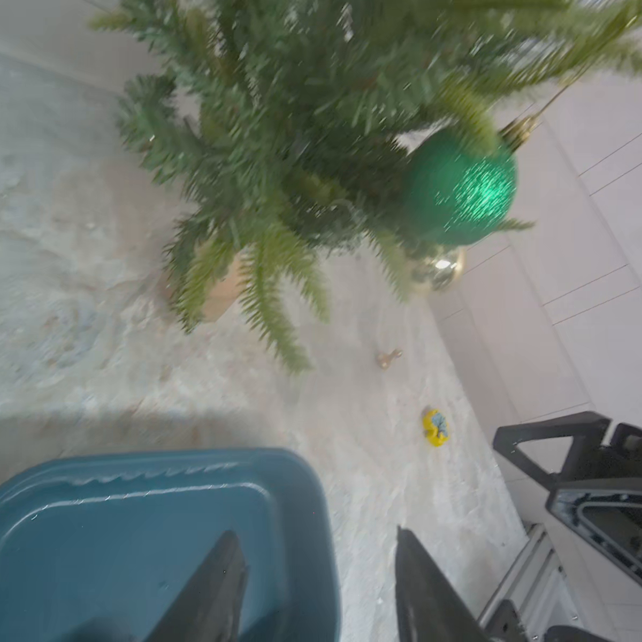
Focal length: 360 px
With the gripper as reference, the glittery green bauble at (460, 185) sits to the right.
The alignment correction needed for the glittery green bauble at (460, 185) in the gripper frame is 6.8 centimeters right and 7.0 centimeters up.
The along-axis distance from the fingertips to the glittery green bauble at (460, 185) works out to 12.4 centimeters.
